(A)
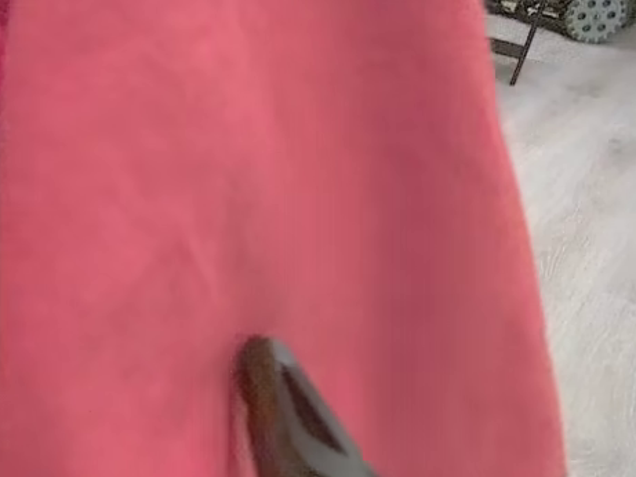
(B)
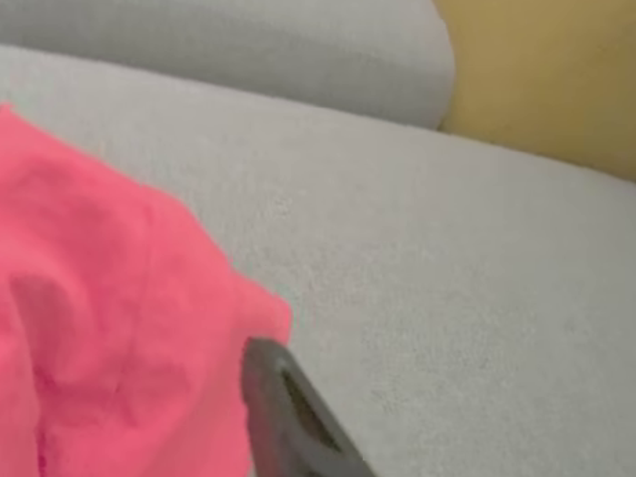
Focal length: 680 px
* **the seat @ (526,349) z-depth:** 0.6 metres
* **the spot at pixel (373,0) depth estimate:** 0.8 metres
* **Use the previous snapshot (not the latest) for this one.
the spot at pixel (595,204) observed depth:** 1.6 metres
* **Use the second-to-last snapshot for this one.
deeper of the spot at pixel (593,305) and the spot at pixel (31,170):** The spot at pixel (593,305)
